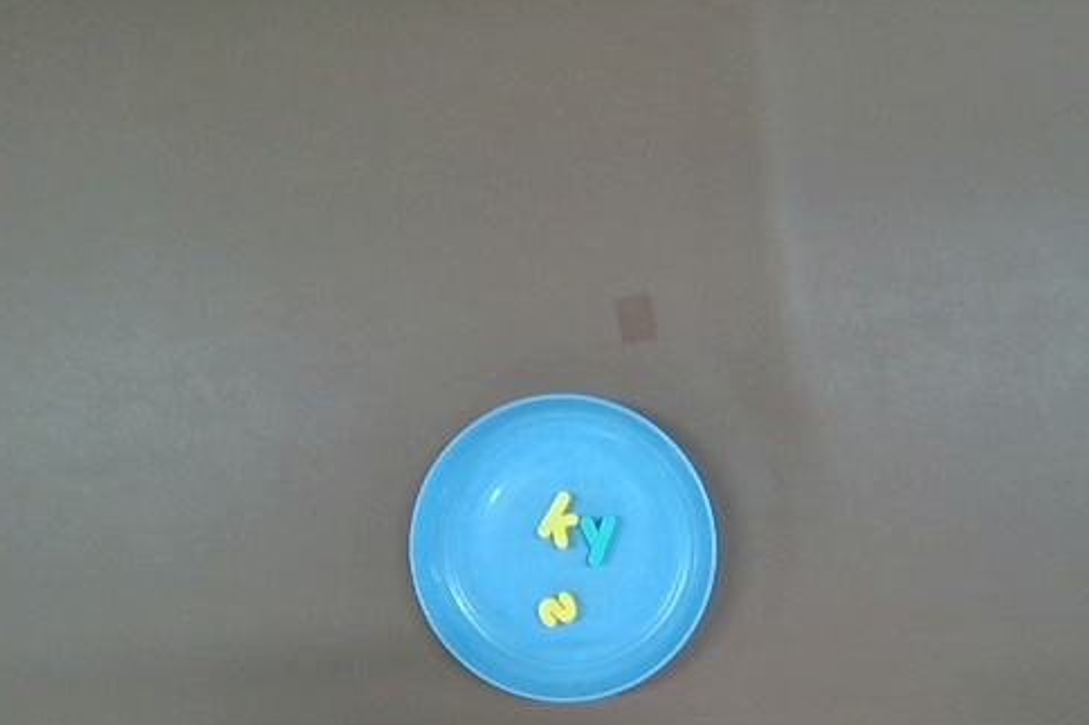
Q: how far away is the blue plate at x=468, y=573 from the camera in this shot
Roughly is fine.
A: 58cm
Q: For a 30cm opening, is the blue plate at x=468, y=573 narrow enough?
A: yes
